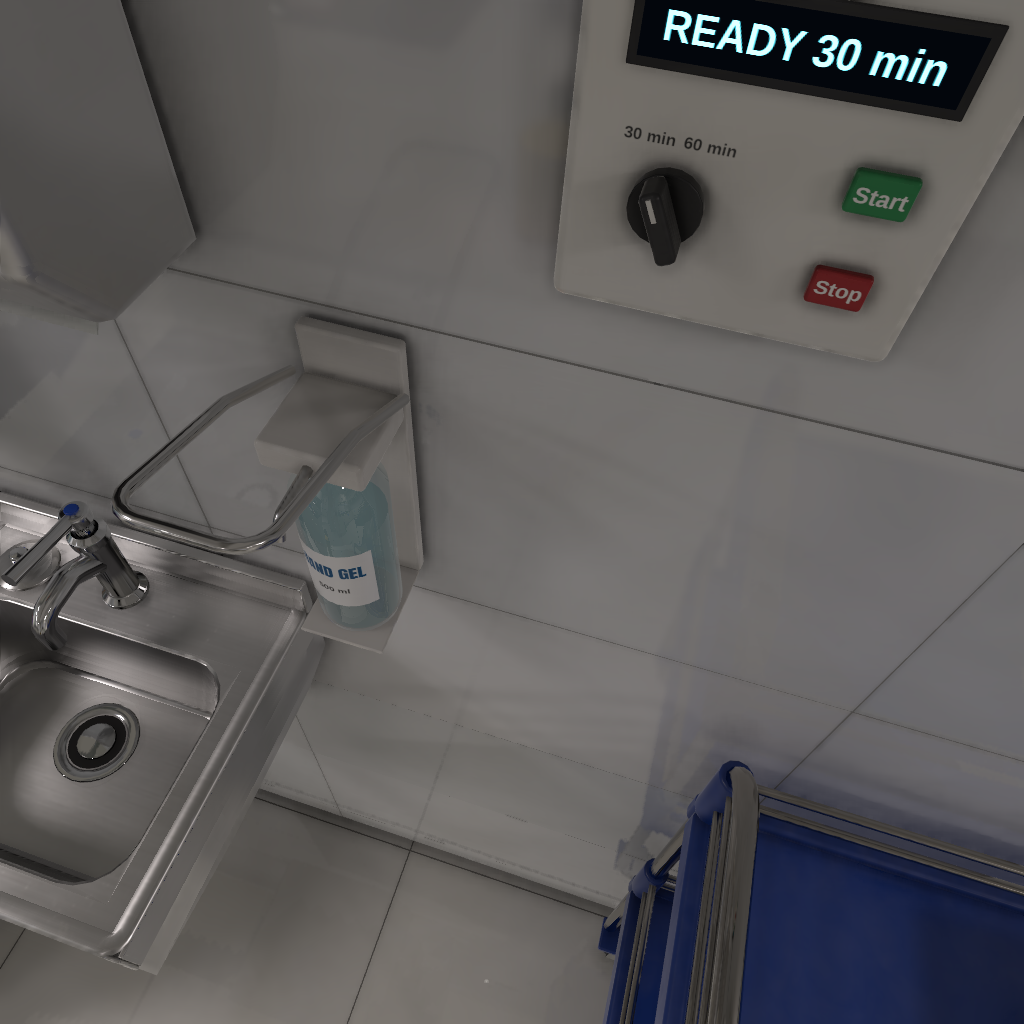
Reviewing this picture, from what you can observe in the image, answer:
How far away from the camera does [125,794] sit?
81.6cm

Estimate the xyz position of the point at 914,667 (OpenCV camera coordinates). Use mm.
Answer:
(322, 124, 602)

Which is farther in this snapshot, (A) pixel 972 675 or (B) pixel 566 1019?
(B) pixel 566 1019

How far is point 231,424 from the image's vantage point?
62.3 cm

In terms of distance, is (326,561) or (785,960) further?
(785,960)

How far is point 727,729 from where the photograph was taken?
0.777 m

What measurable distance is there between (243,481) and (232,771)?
288mm

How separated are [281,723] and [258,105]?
64.1cm

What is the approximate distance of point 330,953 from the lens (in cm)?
143.3

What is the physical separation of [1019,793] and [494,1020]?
107.8cm

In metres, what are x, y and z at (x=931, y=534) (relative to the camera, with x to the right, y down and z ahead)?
(0.271, 0.015, 0.487)

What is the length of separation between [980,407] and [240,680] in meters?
0.684

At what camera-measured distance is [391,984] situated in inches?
55.40

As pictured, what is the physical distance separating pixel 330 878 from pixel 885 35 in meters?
1.617

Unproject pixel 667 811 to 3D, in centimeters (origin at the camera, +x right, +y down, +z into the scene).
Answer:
(20.8, 40.0, 100.6)

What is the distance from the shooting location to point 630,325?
43.3 cm

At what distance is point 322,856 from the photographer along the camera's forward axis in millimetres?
1536

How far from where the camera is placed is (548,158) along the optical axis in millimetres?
372

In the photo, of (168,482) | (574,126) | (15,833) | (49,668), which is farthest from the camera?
(49,668)

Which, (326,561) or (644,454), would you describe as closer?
(644,454)

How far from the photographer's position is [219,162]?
0.430m

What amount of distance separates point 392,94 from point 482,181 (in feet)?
0.193

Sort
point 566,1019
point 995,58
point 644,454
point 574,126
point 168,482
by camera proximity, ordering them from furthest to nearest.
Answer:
point 566,1019 → point 168,482 → point 644,454 → point 574,126 → point 995,58
